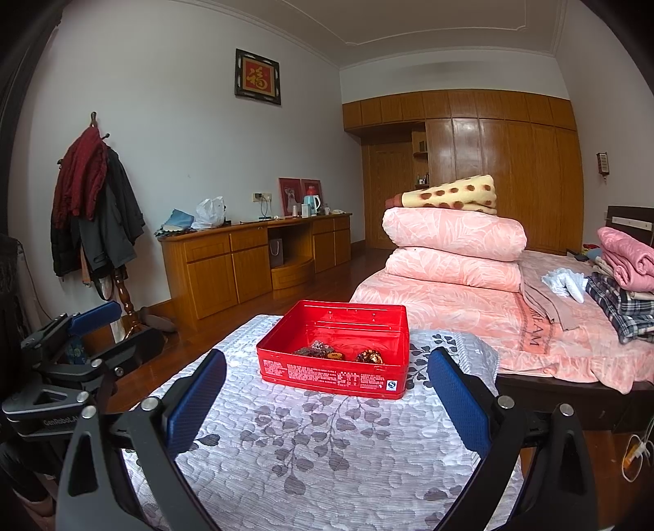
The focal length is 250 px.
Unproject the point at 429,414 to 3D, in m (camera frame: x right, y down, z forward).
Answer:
(0.148, 0.197, 0.304)

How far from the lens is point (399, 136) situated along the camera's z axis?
359.6cm

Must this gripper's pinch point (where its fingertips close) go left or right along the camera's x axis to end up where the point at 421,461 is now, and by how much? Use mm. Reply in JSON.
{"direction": "right", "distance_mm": 112}

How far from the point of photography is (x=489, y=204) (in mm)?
907

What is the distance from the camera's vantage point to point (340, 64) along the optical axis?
3069 mm

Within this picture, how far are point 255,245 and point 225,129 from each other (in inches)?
48.84

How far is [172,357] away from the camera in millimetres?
1286

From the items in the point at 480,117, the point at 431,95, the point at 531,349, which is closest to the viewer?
the point at 531,349

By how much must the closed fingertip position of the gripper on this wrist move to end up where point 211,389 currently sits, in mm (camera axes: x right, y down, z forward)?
(-50, 10, -38)

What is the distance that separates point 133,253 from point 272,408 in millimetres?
1430

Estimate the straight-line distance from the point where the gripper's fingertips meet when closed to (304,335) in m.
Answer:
0.452

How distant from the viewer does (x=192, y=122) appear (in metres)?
1.668

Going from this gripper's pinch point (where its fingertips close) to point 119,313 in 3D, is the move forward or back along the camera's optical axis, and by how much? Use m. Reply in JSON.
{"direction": "forward", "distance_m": 0.043}

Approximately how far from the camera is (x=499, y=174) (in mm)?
2496

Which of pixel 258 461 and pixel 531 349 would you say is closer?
pixel 258 461

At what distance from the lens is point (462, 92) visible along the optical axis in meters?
2.369

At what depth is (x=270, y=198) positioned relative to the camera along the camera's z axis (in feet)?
8.520

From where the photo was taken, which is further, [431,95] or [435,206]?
[431,95]

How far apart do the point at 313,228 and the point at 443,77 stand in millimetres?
2992

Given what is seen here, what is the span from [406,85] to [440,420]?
4105 millimetres

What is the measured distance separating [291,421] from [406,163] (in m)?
4.180

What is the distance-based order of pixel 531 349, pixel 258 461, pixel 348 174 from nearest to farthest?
pixel 258 461 < pixel 531 349 < pixel 348 174

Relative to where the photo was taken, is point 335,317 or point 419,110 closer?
point 335,317

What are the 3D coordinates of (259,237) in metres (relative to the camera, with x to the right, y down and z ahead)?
(-0.550, -0.333, 1.972)

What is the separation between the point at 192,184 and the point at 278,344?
6.447 ft

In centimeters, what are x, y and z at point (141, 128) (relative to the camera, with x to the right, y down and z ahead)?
(-146.1, -118.3, 129.4)

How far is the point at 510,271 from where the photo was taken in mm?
833
